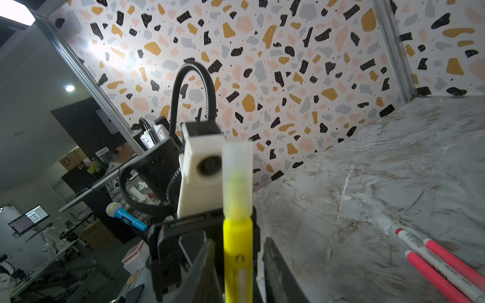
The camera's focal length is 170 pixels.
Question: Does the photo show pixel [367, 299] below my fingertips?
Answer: Yep

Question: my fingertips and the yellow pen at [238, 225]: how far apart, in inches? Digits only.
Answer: 0.9

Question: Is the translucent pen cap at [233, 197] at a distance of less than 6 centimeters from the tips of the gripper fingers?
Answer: Yep

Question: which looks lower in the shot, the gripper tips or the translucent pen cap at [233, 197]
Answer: The gripper tips

